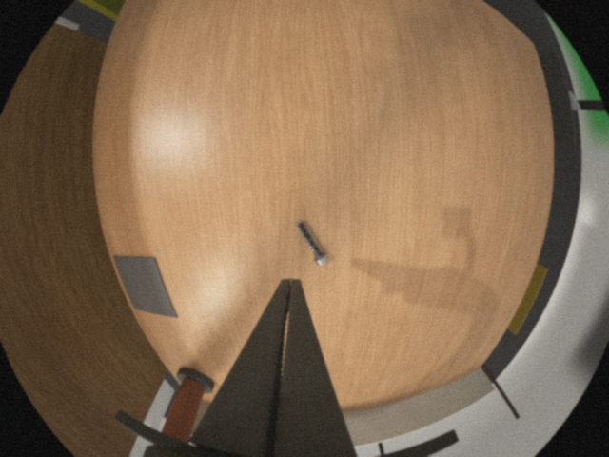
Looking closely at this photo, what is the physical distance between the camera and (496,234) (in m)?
0.23

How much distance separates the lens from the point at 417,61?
0.16 meters

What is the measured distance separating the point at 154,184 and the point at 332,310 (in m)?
0.29

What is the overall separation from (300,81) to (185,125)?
0.449 feet

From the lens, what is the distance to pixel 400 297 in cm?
25.5

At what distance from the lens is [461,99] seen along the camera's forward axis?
0.17m

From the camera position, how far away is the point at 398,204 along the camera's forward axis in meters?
0.21

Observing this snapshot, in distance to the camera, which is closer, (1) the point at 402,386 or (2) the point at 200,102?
(2) the point at 200,102

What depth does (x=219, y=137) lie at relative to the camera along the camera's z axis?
0.19 metres

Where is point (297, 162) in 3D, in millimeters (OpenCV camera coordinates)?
(-7, -68, 199)

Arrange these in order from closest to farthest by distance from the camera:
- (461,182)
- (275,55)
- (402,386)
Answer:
(275,55), (461,182), (402,386)

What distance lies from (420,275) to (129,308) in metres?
0.70

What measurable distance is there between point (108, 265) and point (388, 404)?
84.9cm

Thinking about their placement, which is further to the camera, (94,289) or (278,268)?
(94,289)

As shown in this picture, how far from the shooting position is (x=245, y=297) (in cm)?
24.8

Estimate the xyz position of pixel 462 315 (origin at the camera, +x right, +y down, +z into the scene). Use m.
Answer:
(0.308, 0.170, 0.281)

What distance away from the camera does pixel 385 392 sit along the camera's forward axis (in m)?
0.35
